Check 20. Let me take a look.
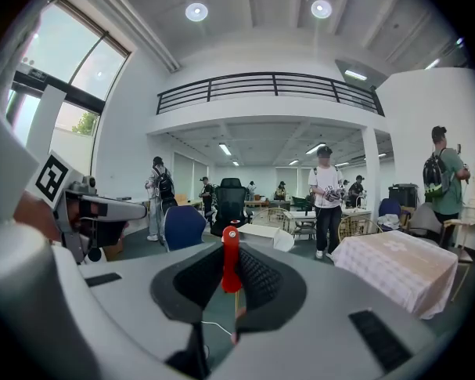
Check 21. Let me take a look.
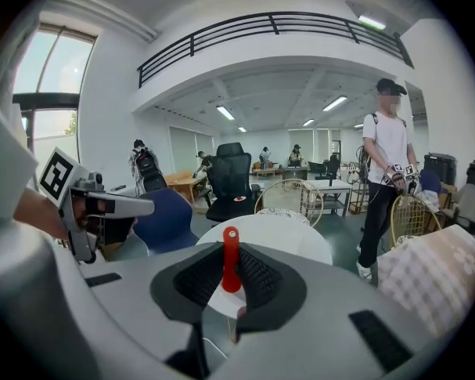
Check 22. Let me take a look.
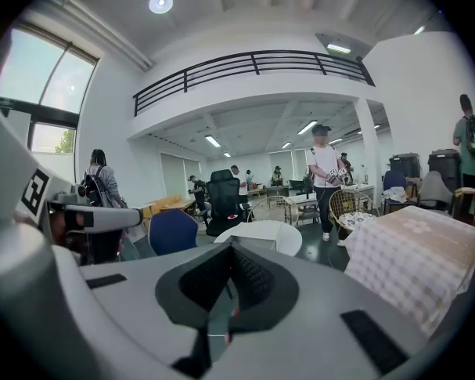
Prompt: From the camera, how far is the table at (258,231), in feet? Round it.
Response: 2

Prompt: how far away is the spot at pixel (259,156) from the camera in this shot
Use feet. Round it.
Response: 18

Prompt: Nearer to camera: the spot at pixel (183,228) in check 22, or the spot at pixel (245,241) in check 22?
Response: spot at pixel (245,241) in check 22

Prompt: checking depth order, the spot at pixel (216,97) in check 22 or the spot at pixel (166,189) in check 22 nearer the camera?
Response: spot at pixel (216,97) in check 22

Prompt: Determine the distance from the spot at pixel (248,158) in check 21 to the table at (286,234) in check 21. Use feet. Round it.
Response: 4

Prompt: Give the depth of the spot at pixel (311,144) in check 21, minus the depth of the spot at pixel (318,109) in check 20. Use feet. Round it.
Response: 10

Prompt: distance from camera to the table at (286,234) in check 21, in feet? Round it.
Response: 1

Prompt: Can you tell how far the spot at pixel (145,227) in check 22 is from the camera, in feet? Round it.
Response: 7

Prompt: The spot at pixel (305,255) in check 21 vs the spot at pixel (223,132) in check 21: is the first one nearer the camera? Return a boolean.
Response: True

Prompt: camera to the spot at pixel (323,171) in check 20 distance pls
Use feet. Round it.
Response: 5

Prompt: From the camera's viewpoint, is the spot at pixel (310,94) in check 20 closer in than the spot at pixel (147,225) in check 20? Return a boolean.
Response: True

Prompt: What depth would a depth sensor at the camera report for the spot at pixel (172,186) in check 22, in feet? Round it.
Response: 13

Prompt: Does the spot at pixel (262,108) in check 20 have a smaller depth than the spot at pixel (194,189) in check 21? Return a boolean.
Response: True

